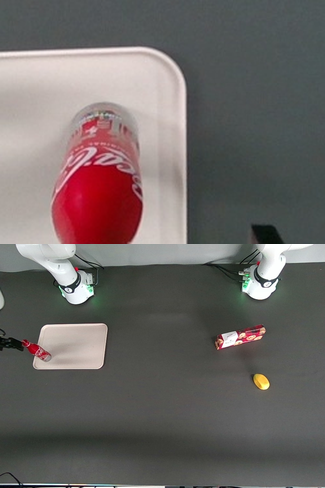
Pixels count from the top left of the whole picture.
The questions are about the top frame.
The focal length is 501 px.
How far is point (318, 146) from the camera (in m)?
0.37
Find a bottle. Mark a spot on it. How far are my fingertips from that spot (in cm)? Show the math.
Where the fingertips would meet: at (96, 235), depth ~ 15.5 cm
Bottle: at (99, 206), depth ~ 23.8 cm
Forward = object depth - fingertip depth = 23.8 - 15.5 = 8.3 cm
Right of the fingertips ~ -0.4 cm
Down from the fingertips ~ 1.5 cm
Distance = sqrt(forward**2 + right**2 + down**2) = sqrt(8.3**2 + (-0.4)**2 + 1.5**2) = 8.4 cm
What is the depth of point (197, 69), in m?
0.36
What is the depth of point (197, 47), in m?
0.35
